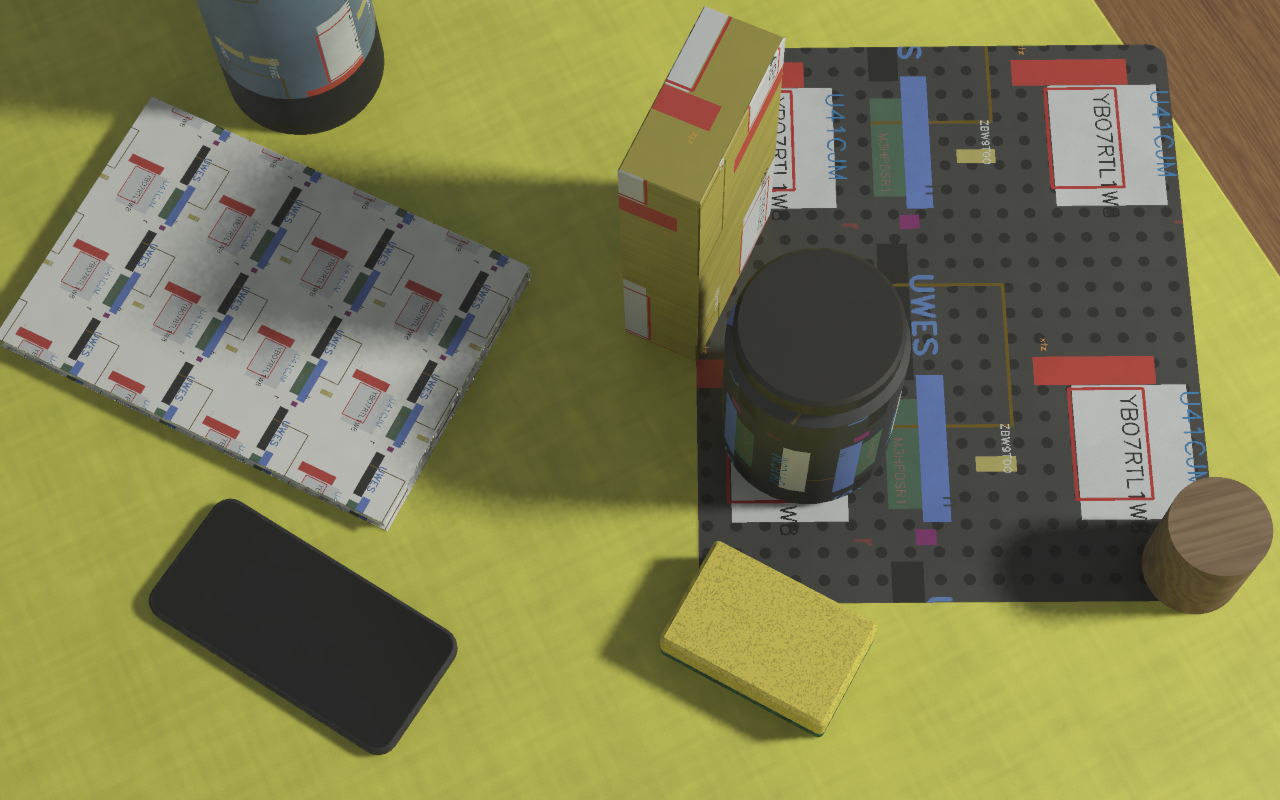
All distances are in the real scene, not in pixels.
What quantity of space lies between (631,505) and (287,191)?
0.833 ft

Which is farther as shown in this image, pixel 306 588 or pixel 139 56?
pixel 139 56

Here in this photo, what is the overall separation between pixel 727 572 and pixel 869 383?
0.137 m

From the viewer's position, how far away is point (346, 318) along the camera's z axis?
1168 millimetres

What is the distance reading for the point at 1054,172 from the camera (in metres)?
1.207

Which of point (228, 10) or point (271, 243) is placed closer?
point (228, 10)

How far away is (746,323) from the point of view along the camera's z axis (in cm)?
103.1

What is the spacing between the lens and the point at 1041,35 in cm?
123.9

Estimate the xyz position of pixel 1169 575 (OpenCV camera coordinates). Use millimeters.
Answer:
(258, 85, 1086)

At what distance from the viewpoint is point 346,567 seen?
3.686ft

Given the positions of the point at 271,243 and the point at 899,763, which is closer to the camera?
the point at 899,763

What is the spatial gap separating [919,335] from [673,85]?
0.229m

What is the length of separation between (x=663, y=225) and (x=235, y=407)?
0.857 feet

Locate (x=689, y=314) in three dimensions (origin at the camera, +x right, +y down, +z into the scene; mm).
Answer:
(25, -43, 1116)

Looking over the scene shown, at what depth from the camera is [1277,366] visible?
116.4cm

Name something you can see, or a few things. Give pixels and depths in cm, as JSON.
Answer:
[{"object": "phone", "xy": [304, 626], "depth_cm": 111.1}, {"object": "cylinder", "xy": [1207, 545], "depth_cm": 106.0}]

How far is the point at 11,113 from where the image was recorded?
4.037 ft

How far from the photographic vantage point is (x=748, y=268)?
1.189 meters
